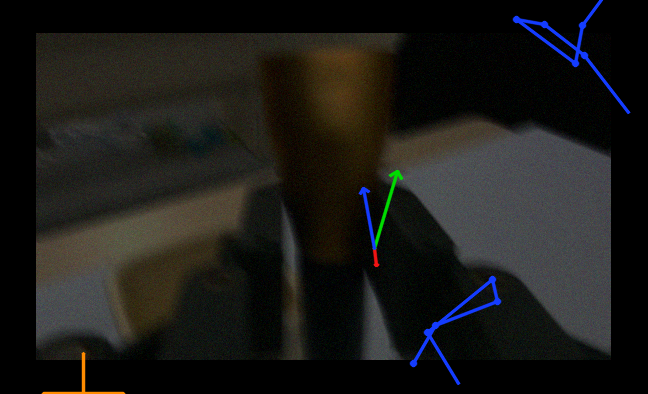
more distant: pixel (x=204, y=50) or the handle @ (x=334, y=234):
pixel (x=204, y=50)
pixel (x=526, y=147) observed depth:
22.9 in
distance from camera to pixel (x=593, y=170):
21.1 in
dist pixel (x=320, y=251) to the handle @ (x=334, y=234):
0.2 in
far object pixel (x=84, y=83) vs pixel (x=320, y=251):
pixel (x=84, y=83)
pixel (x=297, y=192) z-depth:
3.3 in
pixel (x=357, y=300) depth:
3.6 in
